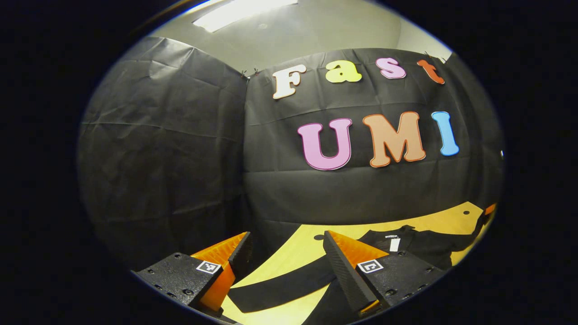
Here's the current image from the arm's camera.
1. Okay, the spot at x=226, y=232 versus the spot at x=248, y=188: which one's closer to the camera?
spot at x=226, y=232
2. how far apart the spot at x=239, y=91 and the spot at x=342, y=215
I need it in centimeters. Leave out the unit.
120.4
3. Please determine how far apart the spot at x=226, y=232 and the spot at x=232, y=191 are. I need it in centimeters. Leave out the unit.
27.4
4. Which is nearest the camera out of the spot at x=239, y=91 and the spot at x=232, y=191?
spot at x=232, y=191
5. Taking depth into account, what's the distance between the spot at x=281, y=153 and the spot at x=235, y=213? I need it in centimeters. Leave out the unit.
49.3
